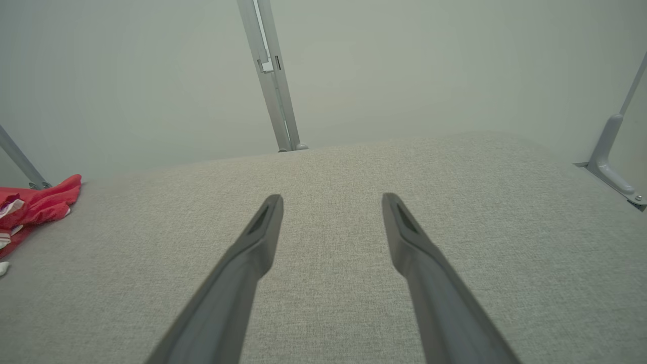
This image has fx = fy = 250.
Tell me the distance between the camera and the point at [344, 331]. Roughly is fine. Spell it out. Nineteen centimetres.
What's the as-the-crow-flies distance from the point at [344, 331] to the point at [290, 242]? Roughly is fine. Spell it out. Ten centimetres.
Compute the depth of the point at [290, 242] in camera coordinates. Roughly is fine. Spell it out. Twenty-six centimetres.
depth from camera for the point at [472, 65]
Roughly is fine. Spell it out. Fifty-nine centimetres.
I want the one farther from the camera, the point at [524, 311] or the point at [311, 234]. The point at [311, 234].
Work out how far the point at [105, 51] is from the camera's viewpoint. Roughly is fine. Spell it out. Sixty-two centimetres.
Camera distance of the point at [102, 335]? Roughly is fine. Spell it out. Twenty-one centimetres.
